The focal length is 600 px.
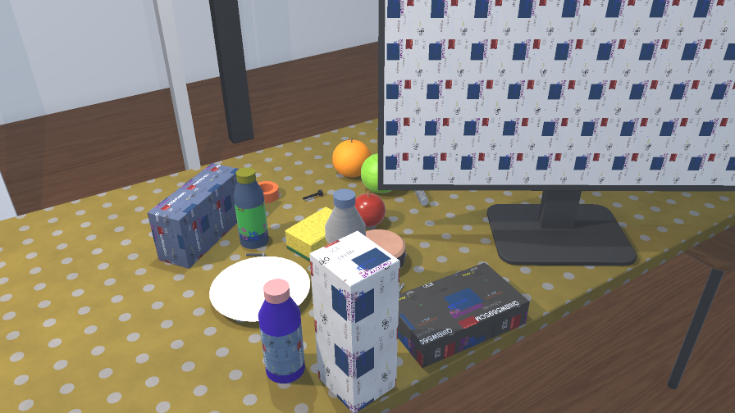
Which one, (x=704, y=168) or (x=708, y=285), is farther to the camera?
(x=708, y=285)

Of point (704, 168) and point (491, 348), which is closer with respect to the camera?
point (491, 348)

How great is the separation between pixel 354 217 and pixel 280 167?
1.485ft

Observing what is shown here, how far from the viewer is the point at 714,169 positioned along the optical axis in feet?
3.081

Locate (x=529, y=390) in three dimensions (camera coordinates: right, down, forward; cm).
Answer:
(46.4, 52.7, 171.1)

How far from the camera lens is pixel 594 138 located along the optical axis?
35.97 inches

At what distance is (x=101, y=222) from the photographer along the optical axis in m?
1.057

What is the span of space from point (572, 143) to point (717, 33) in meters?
0.240

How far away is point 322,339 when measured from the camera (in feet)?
2.310

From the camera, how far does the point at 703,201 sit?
43.53 inches

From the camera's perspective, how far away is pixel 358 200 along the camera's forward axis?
101.7 centimetres

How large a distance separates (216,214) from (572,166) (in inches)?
22.78

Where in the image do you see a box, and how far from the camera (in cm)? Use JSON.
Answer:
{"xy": [194, 215], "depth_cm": 93.0}

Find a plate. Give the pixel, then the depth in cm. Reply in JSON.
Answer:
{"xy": [248, 283], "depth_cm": 90.9}

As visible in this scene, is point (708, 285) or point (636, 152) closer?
point (636, 152)

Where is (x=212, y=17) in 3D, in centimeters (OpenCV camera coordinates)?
(-71.1, -86.5, 273.5)

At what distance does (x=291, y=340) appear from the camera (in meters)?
0.717

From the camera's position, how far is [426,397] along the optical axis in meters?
1.693

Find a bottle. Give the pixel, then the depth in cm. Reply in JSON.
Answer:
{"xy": [281, 333], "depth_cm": 70.5}

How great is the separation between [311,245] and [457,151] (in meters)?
0.271
